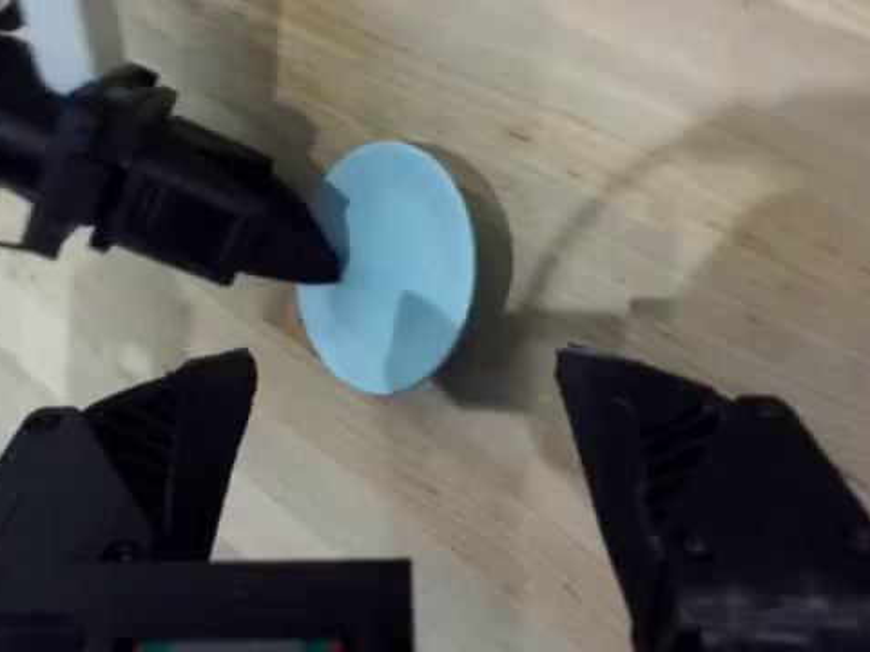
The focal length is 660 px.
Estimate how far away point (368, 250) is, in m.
0.313
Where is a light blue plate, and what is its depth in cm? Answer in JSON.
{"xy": [383, 319], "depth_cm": 31.0}
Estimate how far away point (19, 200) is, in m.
0.440
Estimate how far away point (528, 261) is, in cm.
29.5
